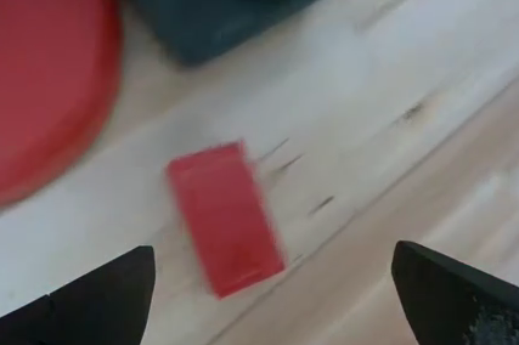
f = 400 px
Input: Horizontal alignment with the red block requires moving which way, left or right?
A) right
B) left
Output: B)
Input: Teleop check — nudging the hand 9.2 cm forward, would it still be short of the red block?
A) Yes
B) No
Output: B)
